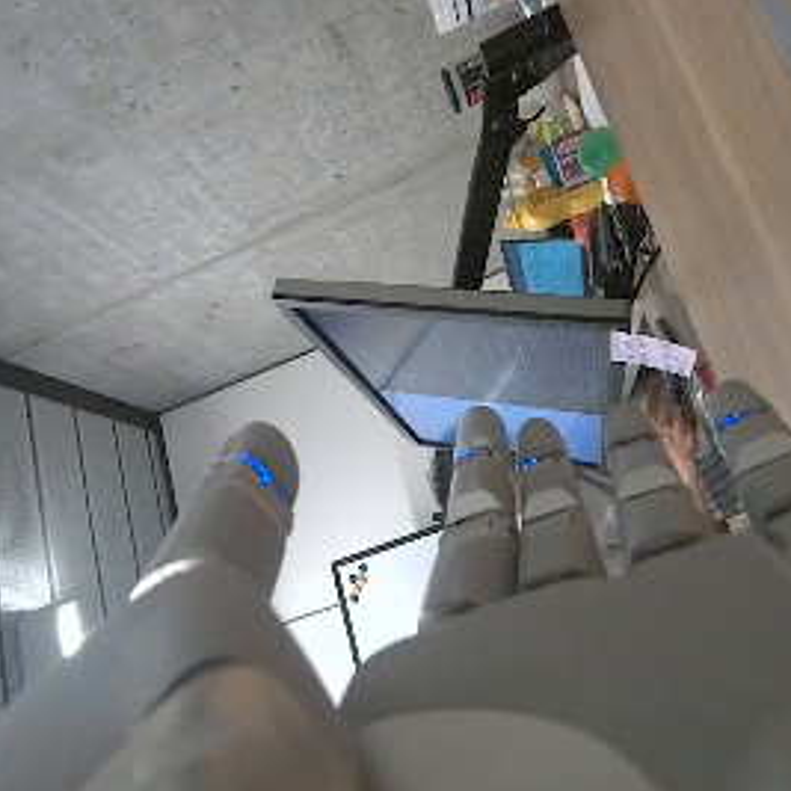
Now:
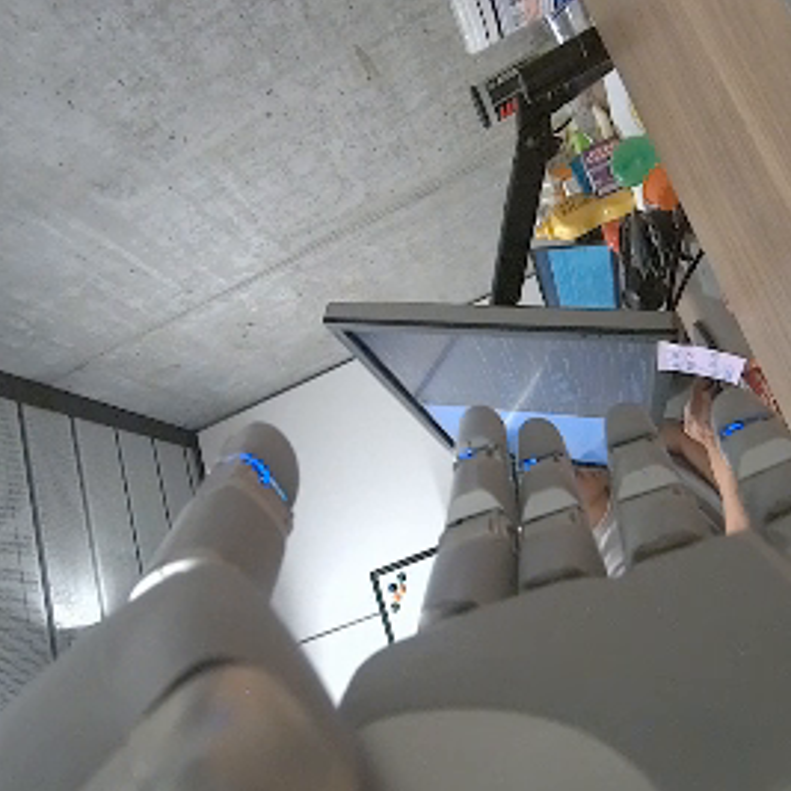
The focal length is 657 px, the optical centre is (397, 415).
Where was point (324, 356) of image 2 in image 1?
[293, 343]
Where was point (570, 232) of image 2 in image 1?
[539, 224]
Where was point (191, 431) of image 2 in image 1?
[154, 413]
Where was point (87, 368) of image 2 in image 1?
[44, 344]
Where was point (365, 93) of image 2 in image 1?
[336, 71]
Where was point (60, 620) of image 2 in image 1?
[7, 607]
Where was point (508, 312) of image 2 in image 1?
[467, 295]
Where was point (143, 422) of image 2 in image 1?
[102, 402]
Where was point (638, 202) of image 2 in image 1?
[605, 197]
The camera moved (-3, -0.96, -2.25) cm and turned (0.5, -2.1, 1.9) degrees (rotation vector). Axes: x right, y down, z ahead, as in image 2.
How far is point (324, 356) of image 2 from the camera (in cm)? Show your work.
In image 1: (293, 343)
Lens distortion: small
With the camera's turn undone = (293, 343) rotated by (-0.5, 2.1, -1.9) degrees = (315, 352)
Parallax in x = 315 - 324 = -9 px, too small to triangulate
Depth by eye: about 242.9 cm
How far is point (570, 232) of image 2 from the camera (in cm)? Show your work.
In image 1: (539, 224)
Lens distortion: small, but non-square pixels can throw off triangulation
Depth by eye: about 129.1 cm
